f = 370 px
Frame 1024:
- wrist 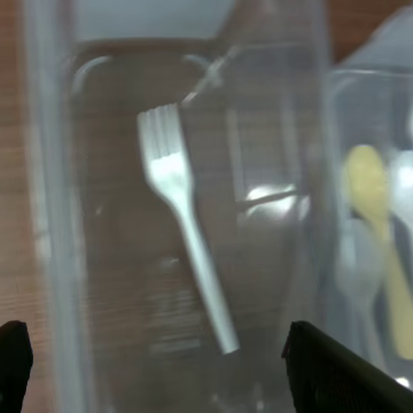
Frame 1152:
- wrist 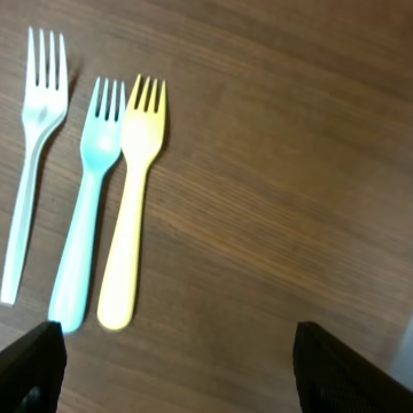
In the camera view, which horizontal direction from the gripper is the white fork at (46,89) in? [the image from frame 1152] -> left
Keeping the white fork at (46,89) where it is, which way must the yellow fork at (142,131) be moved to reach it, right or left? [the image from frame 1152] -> left
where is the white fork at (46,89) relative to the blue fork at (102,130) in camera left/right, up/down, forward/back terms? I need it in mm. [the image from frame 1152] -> left by 35, then up by 25, then forward by 0
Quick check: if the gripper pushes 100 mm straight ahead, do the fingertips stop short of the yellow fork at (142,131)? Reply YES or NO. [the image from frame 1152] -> YES
